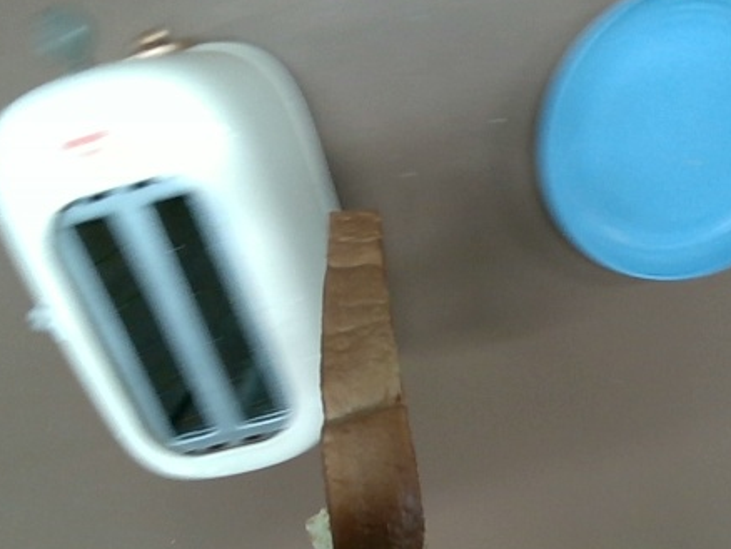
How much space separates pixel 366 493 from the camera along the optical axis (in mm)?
133

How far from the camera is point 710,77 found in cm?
42.6

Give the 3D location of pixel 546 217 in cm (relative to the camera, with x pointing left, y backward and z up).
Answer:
(-13.4, -47.2, 4.2)

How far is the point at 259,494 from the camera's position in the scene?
0.571 m

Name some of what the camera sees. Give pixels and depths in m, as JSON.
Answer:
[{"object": "toaster", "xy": [131, 172], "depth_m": 0.310}, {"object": "slice", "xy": [368, 409], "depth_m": 0.143}]

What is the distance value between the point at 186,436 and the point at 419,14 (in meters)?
0.301

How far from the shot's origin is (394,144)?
0.461 meters

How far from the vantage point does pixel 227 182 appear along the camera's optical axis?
1.028 feet

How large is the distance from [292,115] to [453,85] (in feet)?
0.365

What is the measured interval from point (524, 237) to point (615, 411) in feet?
0.575

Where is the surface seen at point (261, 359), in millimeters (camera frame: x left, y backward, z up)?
(57, -363, -48)

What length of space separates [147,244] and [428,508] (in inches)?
14.42

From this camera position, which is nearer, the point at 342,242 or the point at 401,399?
the point at 401,399

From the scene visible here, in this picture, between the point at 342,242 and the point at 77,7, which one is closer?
the point at 342,242

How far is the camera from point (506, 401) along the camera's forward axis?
52.6 cm

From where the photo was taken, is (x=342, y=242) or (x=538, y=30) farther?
(x=538, y=30)

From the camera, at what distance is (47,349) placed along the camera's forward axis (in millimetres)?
530

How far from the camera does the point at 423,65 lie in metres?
0.442
